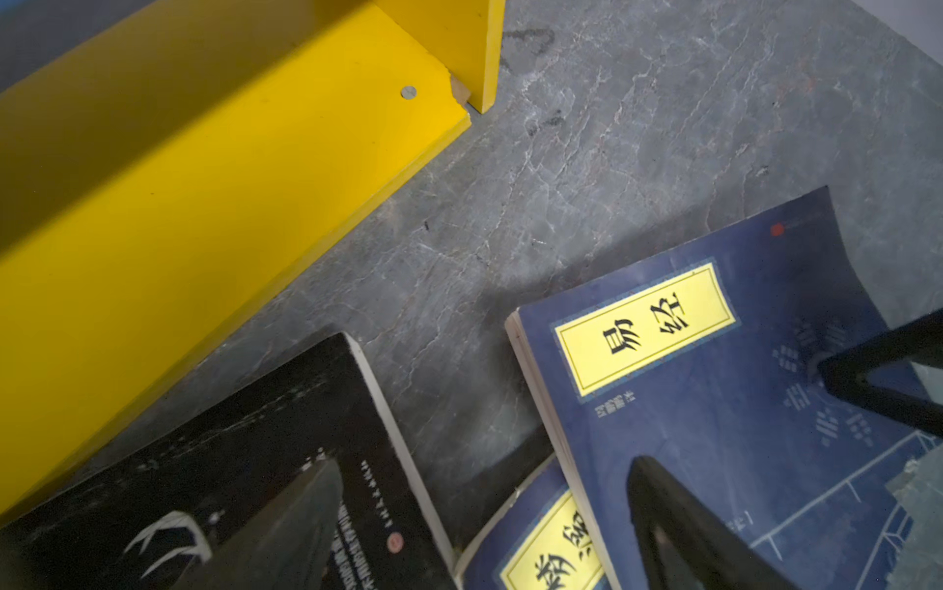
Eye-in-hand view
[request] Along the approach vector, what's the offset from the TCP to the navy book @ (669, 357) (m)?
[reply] 0.063 m
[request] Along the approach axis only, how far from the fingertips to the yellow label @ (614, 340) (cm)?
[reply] 6.6 cm
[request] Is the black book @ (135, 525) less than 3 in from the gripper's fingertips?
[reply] No
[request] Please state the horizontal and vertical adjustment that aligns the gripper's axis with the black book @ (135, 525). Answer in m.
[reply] Left: 0.138 m, down: 0.053 m
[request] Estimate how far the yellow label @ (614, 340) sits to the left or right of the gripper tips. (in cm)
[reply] Right: 6.5 cm
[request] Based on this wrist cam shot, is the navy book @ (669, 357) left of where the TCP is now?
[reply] No
